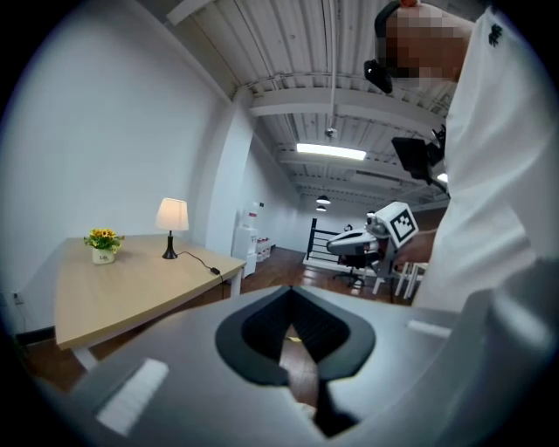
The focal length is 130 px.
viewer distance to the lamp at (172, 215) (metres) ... 0.61
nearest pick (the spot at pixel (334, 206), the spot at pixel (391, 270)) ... spot at pixel (391, 270)
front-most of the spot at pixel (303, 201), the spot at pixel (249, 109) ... spot at pixel (249, 109)
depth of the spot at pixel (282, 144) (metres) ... 3.07
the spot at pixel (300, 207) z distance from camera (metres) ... 4.98
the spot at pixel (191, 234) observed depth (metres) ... 1.47
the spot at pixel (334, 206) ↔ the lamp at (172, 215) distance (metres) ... 4.83
